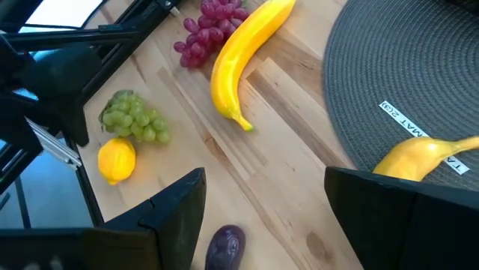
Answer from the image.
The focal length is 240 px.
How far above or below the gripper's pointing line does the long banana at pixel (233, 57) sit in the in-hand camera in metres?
up 0.040 m

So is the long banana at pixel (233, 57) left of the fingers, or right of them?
left

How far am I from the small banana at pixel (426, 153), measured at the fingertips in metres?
0.182 m

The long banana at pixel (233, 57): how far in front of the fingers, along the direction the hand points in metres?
0.242 m

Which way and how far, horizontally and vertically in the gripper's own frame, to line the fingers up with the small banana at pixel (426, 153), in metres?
right 0.150 m; down 0.033 m

